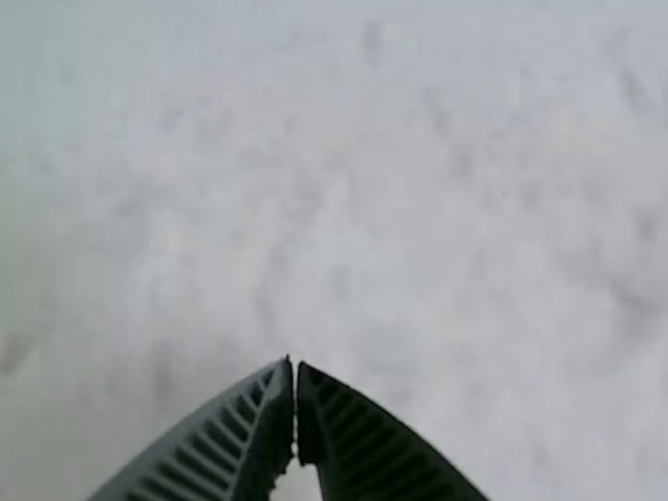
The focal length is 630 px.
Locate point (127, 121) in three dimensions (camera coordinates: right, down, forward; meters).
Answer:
(-0.054, -0.034, 0.165)

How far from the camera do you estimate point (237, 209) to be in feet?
0.506

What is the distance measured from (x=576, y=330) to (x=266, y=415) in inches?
2.82

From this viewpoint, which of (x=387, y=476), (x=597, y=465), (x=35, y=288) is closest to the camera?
(x=387, y=476)

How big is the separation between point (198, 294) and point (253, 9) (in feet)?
0.265

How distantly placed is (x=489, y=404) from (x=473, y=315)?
0.064ft

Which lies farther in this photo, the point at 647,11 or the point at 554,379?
the point at 647,11

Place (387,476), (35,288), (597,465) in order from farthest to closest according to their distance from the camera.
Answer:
(35,288)
(597,465)
(387,476)

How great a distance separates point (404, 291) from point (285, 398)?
0.133 ft

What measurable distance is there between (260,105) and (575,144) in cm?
7.8

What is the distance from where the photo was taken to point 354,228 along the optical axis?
0.150 metres

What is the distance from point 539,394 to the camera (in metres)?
0.135

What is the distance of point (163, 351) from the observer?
144mm

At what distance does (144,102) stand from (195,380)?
0.246 feet

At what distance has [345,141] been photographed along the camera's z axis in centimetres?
15.8

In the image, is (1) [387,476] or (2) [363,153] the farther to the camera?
(2) [363,153]

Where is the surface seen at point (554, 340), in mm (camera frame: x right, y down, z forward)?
(48, 19, 139)

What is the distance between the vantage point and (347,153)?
0.156m

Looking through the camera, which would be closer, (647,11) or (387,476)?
(387,476)

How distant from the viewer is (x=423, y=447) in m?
0.102

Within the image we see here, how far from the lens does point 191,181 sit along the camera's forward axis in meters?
0.158

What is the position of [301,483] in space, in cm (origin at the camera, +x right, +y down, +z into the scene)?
(-0.7, 4.9, 13.2)

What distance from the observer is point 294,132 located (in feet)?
0.524
